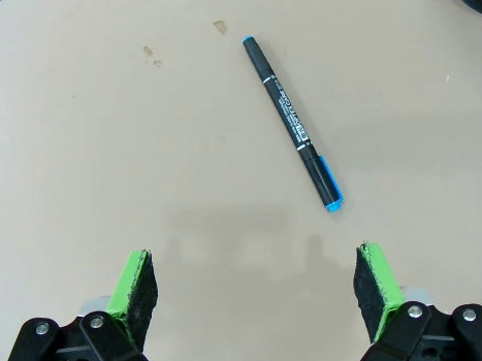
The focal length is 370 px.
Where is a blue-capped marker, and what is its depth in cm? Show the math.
Position in the image: (315, 162)
Edge pixels: (250, 36), (337, 209)
Size in pixels = √((337 − 250)² + (209 − 36)²) = 194 px
Real size ≈ 13.2 cm
Depth = focal length × real size ÷ size in pixels = 370 × 13.2 ÷ 194 = 25.2 cm
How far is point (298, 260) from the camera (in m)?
0.240
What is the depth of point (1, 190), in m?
0.281
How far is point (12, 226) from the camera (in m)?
0.276
